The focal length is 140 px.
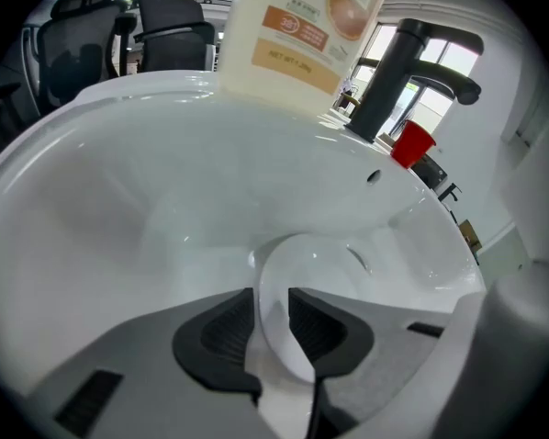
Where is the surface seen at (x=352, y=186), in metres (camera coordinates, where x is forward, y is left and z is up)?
(0.147, -0.091, 0.038)

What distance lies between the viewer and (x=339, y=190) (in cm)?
14.4

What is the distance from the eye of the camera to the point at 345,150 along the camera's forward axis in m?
0.116

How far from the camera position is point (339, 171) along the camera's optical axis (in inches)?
5.01

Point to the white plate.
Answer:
(315, 261)

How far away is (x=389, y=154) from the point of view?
0.211 metres

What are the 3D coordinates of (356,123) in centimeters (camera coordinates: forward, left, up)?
(14.1, -10.4, 12.2)

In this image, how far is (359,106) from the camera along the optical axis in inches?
5.20

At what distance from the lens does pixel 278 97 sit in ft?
0.253

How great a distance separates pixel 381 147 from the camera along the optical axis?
0.204 m

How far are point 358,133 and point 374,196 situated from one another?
8.9 centimetres

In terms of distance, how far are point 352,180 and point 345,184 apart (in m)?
0.011

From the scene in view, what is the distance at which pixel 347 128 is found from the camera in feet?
0.491

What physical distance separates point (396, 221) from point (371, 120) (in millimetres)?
244
